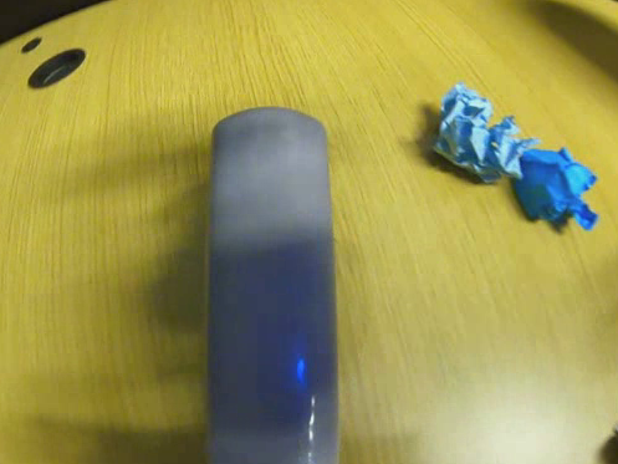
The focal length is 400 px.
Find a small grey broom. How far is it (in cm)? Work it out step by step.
Position in the image: (271, 309)
Edges: (209, 419), (337, 419)
Size in pixels = 337 - 209 = 128 px
Real size ≈ 3.7 cm
Depth = focal length * real size / size in pixels = 400 * 3.7 / 128 = 11.6 cm
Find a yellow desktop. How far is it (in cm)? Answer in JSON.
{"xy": [78, 334], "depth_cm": 17.5}
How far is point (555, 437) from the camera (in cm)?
14.7
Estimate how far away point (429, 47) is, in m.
0.207
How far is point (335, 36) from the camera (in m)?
0.214
